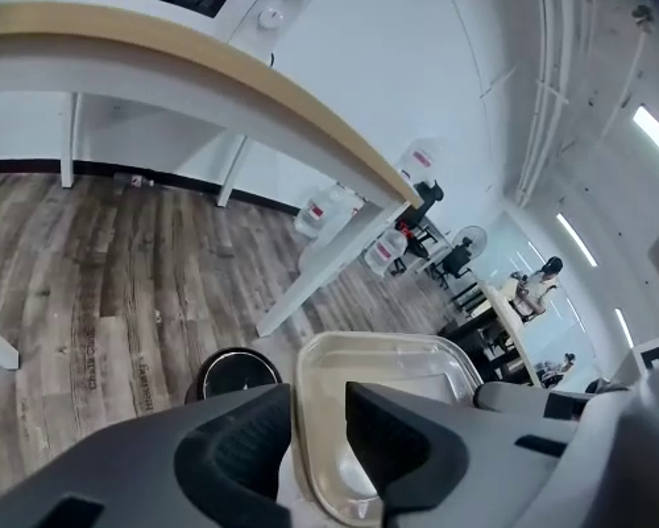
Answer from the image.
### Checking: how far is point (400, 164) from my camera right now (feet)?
6.4

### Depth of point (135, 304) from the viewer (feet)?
1.8

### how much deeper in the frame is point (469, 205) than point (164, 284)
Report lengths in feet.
10.2

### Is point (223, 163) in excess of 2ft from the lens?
yes

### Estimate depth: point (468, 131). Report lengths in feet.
6.6

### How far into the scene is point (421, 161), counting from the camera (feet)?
6.0

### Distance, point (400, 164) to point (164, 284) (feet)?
7.2

